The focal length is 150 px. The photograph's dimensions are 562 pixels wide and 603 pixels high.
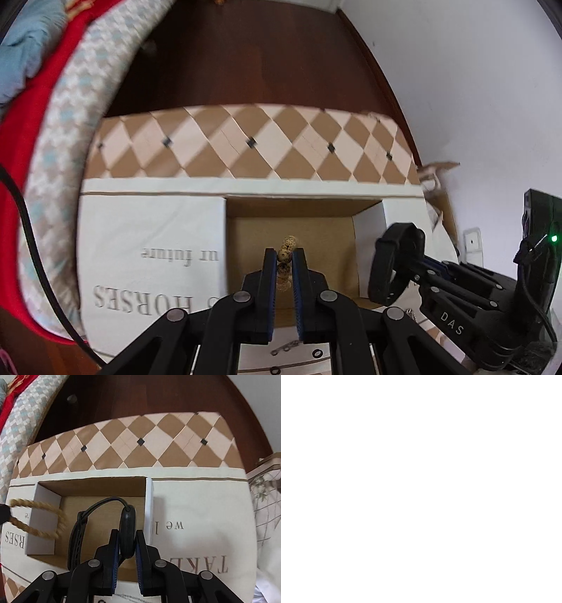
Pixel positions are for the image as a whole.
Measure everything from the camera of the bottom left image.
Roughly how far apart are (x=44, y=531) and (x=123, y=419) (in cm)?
27.3

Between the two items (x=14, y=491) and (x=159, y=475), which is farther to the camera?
(x=14, y=491)

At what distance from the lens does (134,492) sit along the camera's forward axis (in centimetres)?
22.3

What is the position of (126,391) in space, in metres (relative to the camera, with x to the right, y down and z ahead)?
(-0.088, -0.774, 1.003)

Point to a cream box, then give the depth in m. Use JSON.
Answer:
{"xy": [201, 525], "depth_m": 0.211}

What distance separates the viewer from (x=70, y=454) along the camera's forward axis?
292 millimetres

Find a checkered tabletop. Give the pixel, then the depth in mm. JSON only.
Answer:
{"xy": [140, 445], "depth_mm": 271}

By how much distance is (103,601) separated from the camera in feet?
0.615

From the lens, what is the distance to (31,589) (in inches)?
1.79

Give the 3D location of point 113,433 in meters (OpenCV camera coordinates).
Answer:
(-0.053, -0.115, 0.291)

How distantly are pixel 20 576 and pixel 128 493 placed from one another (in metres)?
0.316

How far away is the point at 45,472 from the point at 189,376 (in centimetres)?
137.1

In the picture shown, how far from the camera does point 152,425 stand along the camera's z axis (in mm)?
284

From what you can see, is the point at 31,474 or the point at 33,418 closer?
the point at 31,474

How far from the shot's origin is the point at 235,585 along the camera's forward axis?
16.7 cm

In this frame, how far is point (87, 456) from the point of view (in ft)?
0.925

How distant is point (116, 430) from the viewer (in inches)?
11.51

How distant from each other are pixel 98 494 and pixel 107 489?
0.032m

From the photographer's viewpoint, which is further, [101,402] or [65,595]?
[101,402]
